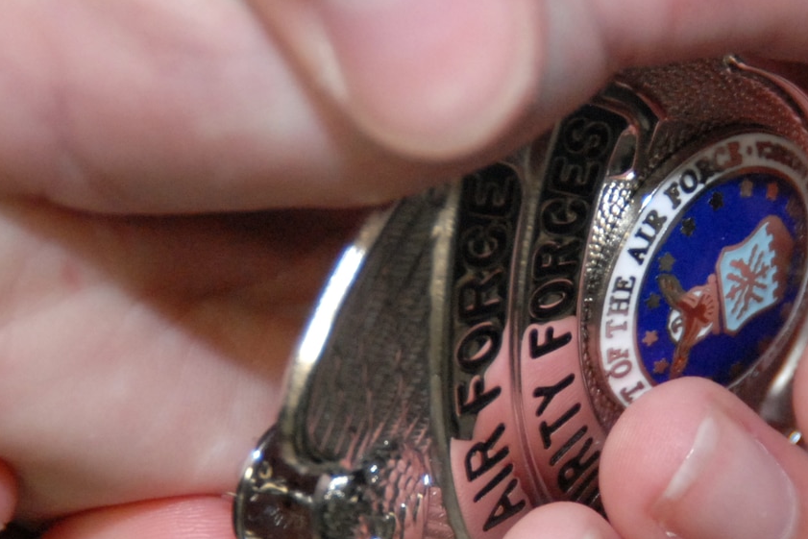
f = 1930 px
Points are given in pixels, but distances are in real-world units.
Measure point (46, 63) to point (707, 235), straight line. A rough figure will do.
2 inches.

Nearer to camera: point (46, 63), or point (707, 235)?
Point (46, 63).

What's the depth of the blue enamel seal in this frame? A rough figure will do.
5 inches.

Estimate how far from the lens point (184, 437) is. A rough figure will do.
5 inches.

How far from the camera would you say point (475, 231) is? A rough figure will do.
4 inches.

